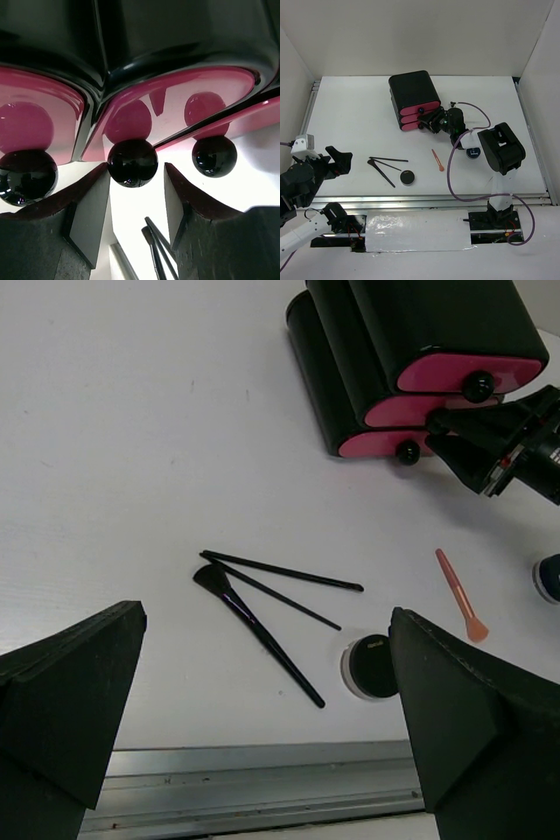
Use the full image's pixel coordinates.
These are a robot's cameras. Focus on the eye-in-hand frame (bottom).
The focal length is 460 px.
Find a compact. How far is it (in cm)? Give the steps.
Location: (373, 668)
Edge pixels: (361, 638), (373, 699)
Span in the image = sqrt((373 - 361)^2 + (699 - 638)^2) = 62 px
True span: about 5.8 cm
Distance from the camera = focal length * true span / span in the image = 460 * 5.8 / 62 = 43.0 cm
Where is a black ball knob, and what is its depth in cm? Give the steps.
Location: (479, 386)
Edge pixels: (462, 386), (493, 386)
Span in the image = 493 - 462 = 31 px
True span: about 2.9 cm
Distance from the camera = focal length * true span / span in the image = 460 * 2.9 / 31 = 43.0 cm
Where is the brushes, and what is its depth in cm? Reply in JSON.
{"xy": [259, 630], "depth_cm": 43.0}
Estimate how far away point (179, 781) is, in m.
0.374
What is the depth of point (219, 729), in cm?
39.5
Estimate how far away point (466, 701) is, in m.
0.091
